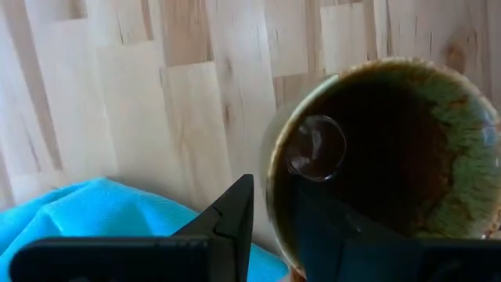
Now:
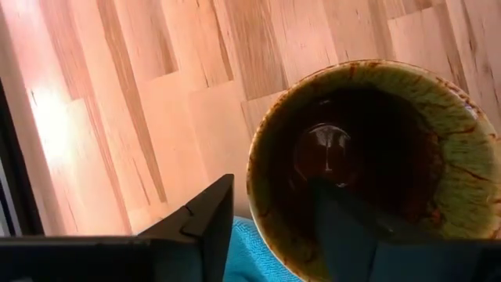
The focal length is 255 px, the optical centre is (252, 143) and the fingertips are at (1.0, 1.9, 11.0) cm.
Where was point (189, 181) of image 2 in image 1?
[91, 149]
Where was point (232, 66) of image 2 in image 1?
[153, 23]
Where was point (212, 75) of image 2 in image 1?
[128, 30]
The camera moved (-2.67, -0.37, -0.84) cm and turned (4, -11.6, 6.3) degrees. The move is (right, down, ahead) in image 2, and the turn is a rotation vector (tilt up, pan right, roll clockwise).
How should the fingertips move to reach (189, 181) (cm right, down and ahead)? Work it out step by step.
In image 1: (91, 149)
Lens distortion: small
With the camera's turn undone = (91, 149) rotated by (-4, 11.6, -6.3) degrees = (157, 179)
Parallax in x = 157 - 189 = -32 px
Pixels from centre = 157 - 252 = -95 px
Depth = (focal length × move right - pixels from centre × move ahead) / parallax = (255 × (-2.67) - (-95) × (-0.84)) / (-32) = (-680.85 - 79.8) / (-32) = -760.65 / (-32) = 23.8 cm
Right of the camera = (x - centre x) × depth / focal length = (189 - 252) × 23.8 / 255 = -5.9 cm
Down from the camera = (y - centre y) × depth / focal length = (181 - 143) × 23.8 / 255 = 3.5 cm
From the fingertips = (right, down, depth) - fingertips = (-5.9, 3.5, 23.8) - (1.0, 1.9, 11.0) = (-6.9, 1.6, 12.8) cm
Between the fingers? no
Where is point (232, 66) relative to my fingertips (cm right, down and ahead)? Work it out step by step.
In image 1: (153, 23)
Lens distortion: small
With the camera's turn undone = (153, 23) rotated by (-4, 11.6, -6.3) degrees = (200, 58)
Parallax in x = 200 - 232 = -32 px
Pixels from centre = 200 - 252 = -52 px
Depth = (focal length × move right - pixels from centre × move ahead) / parallax = (255 × (-2.67) - (-52) × (-0.84)) / (-32) = (-680.85 - 43.68) / (-32) = -724.53 / (-32) = 22.6 cm
Right of the camera = (x - centre x) × depth / focal length = (232 - 252) × 22.6 / 255 = -1.8 cm
Down from the camera = (y - centre y) × depth / focal length = (66 - 143) × 22.6 / 255 = -6.8 cm
From the fingertips = (right, down, depth) - fingertips = (-1.8, -6.8, 22.6) - (1.0, 1.9, 11.0) = (-2.8, -8.7, 11.6) cm
Between the fingers? no
